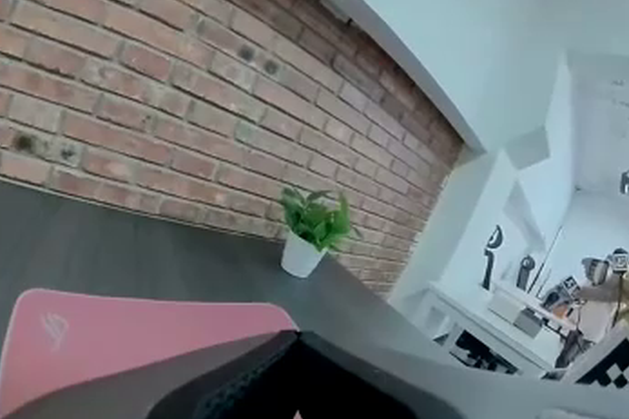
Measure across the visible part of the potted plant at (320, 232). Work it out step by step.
Physical span ~ 14.5 cm
Opposite edges: (287, 232), (348, 232)
Span in the image = 348 - 287 = 61 px
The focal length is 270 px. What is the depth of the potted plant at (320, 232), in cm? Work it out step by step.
Distance = focal length * physical span / span in the image = 270 * 14.5 / 61 = 64.2 cm
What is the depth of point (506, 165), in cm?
118.2
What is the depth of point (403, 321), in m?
0.635
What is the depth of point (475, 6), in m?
0.737
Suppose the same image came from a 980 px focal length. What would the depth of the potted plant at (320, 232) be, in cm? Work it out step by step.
Distance = focal length * physical span / span in the image = 980 * 14.5 / 61 = 233.0 cm
